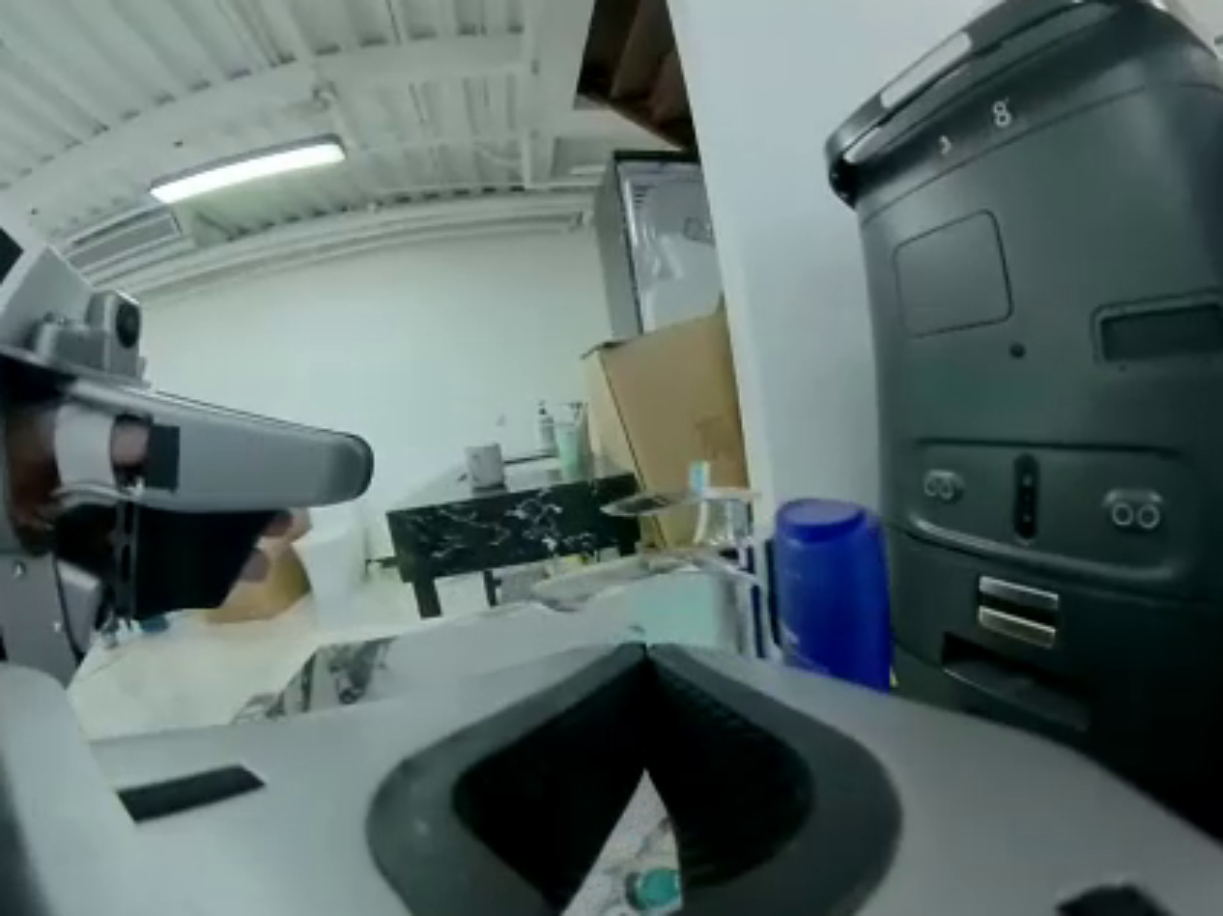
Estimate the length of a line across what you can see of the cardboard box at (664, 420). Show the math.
Physical span: about 30.2 cm
Edges: (652, 336), (674, 488)
Span in the image = sqrt((674 - 652)^2 + (488 - 336)^2) = 154 px
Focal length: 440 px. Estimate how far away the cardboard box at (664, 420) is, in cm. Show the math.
Distance from the camera = focal length * physical span / span in the image = 440 * 30.2 / 154 = 86.3 cm
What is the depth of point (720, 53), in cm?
69.9
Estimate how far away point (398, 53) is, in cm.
151.5
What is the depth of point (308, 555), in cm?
231.2
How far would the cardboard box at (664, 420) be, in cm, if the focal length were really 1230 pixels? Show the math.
Distance from the camera = focal length * physical span / span in the image = 1230 * 30.2 / 154 = 241.2 cm
